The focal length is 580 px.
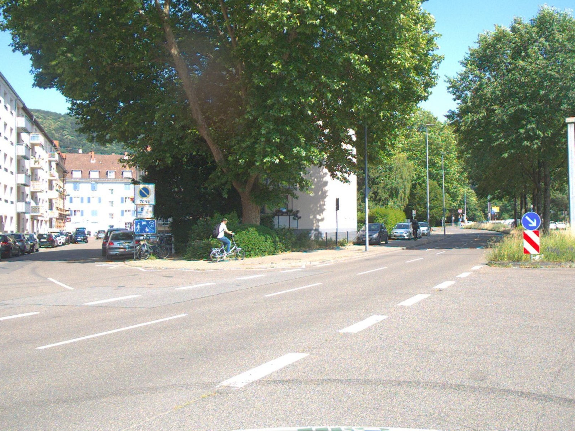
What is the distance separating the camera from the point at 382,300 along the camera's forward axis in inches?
440

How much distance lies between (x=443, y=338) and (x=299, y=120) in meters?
20.1

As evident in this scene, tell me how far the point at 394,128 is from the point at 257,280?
758 inches

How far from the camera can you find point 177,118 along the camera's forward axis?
2861cm

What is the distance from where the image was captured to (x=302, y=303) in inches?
441

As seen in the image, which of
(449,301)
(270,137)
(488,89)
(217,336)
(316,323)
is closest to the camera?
(217,336)

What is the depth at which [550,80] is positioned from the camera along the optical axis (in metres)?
29.9

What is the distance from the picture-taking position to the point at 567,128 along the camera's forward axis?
28.2 metres

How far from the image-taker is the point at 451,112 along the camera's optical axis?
116 ft

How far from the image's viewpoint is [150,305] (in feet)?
39.1

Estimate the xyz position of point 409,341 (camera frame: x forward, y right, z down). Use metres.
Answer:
(7.37, 1.56, 1.53)

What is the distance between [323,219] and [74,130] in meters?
18.5

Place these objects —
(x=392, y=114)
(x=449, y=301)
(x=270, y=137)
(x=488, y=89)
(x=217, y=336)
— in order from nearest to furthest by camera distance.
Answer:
(x=217, y=336) → (x=449, y=301) → (x=270, y=137) → (x=488, y=89) → (x=392, y=114)

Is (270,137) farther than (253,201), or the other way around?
(253,201)

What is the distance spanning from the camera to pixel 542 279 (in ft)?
46.5

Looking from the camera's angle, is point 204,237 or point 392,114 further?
point 392,114

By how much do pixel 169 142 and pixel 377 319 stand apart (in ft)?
76.0

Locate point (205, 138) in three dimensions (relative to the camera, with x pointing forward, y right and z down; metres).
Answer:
(28.77, -4.06, -3.64)

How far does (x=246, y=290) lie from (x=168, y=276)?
21.0 feet

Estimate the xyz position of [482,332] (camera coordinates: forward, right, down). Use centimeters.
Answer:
(783, 266, 152)

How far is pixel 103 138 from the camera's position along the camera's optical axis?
113ft

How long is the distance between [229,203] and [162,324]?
978 inches

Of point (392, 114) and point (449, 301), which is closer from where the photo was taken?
point (449, 301)
